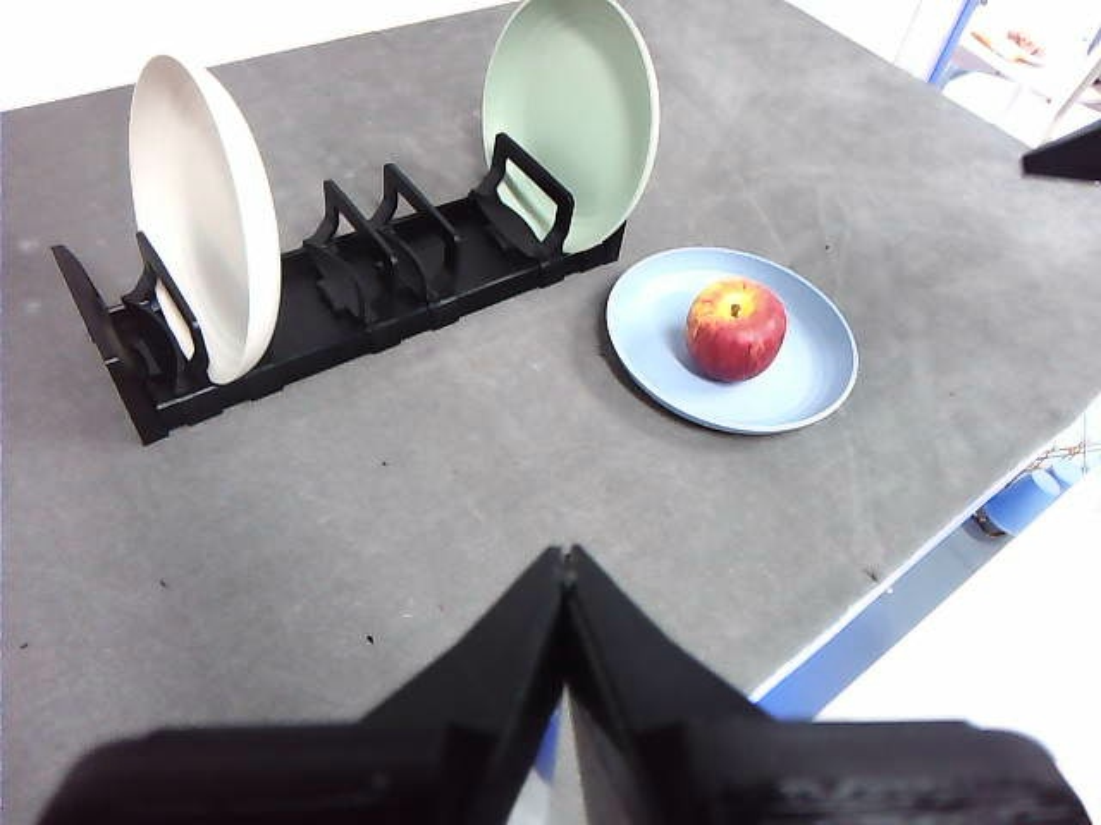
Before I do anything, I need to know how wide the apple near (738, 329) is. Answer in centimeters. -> Around 7.3 cm across.
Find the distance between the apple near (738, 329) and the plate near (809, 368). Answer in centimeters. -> Roughly 8.8 cm.
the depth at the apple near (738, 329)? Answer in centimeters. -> Roughly 57.0 cm from the viewpoint.
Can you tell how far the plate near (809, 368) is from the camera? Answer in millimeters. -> The camera is 620 mm from the plate near (809, 368).
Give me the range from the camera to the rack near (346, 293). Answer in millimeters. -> Roughly 591 mm from the viewpoint.
